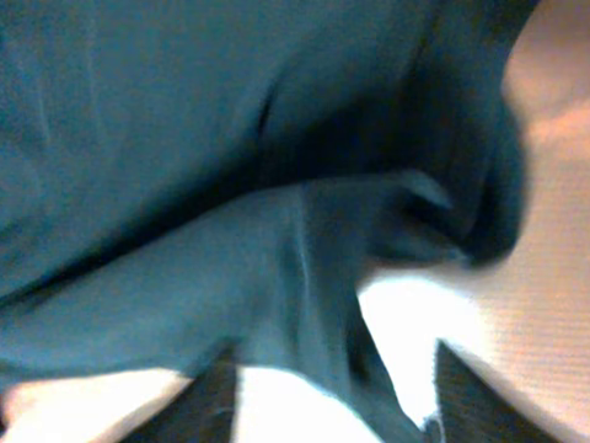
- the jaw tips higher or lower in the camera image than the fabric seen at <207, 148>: lower
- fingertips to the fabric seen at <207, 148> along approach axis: 17 cm
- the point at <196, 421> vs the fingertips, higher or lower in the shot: lower
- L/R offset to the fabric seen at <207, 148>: 8 cm to the left
